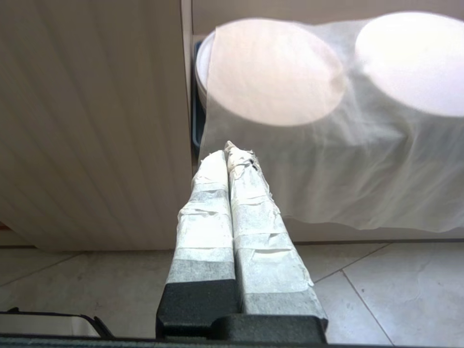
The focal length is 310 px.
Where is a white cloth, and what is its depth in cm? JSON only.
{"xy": [374, 159], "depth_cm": 48.1}
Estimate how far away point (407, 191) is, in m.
0.553
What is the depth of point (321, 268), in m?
0.808
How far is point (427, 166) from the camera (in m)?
0.498
